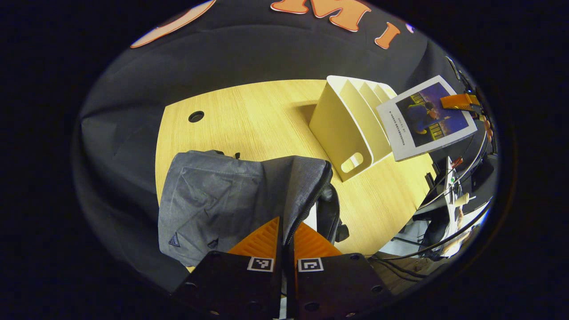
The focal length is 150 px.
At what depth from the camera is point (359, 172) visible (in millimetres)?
297

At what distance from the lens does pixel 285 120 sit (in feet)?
1.39

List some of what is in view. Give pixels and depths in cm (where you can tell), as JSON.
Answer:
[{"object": "wooden table", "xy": [249, 115], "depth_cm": 40.9}, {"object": "book", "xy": [426, 118]}, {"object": "grey schoolbag", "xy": [208, 200], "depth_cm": 26.5}, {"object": "cream bookshelf", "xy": [350, 129], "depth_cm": 27.7}]

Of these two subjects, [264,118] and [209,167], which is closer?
[209,167]

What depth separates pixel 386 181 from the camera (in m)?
0.39

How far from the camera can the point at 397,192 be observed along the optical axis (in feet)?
1.25

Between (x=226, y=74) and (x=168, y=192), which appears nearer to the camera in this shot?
(x=168, y=192)

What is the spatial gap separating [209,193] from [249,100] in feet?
1.21

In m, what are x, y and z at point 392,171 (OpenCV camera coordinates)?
(0.404, 0.036, 0.417)

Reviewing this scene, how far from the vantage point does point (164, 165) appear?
0.29 metres

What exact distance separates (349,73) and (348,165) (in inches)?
23.43

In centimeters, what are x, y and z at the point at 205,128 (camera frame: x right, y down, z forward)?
(-23.2, -11.6, 36.5)

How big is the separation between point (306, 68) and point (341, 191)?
57.8 cm

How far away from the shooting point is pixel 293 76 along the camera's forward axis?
522 millimetres

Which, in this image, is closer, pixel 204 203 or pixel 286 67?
pixel 204 203

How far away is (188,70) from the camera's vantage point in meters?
0.28

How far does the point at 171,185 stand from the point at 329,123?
417 millimetres

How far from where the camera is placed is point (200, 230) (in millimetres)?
231
